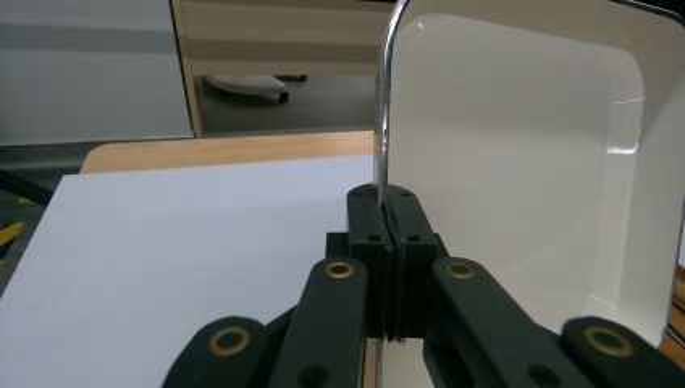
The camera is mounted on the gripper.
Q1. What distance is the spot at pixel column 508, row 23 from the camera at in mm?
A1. 164

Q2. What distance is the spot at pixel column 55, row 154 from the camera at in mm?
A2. 1264

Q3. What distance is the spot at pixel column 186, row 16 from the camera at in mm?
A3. 1157

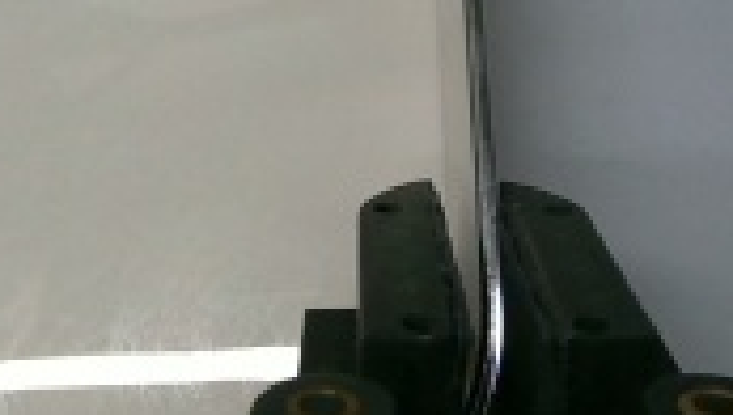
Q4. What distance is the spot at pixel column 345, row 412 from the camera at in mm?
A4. 66

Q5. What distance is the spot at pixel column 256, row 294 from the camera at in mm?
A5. 110

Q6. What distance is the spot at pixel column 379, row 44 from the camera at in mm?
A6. 122

